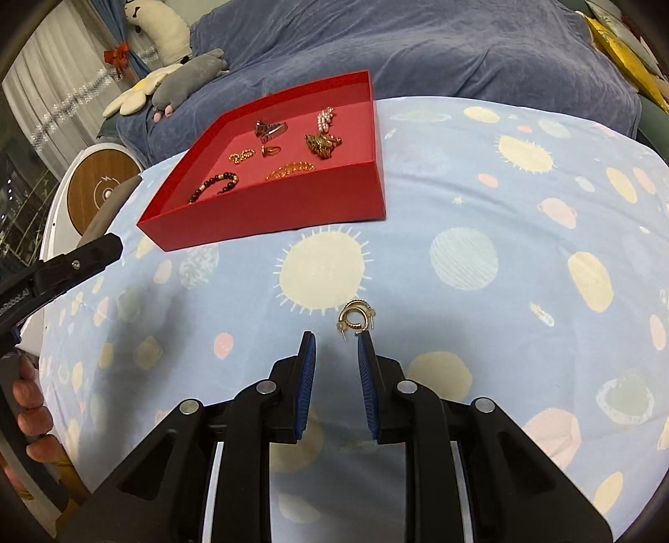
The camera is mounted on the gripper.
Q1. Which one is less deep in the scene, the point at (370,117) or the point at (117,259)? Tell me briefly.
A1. The point at (117,259) sits closer.

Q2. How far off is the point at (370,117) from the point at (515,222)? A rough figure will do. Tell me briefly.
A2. I get 21 centimetres.

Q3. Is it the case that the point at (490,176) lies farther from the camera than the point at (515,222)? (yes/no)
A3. Yes.

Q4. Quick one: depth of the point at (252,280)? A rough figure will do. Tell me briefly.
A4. Approximately 18 centimetres.

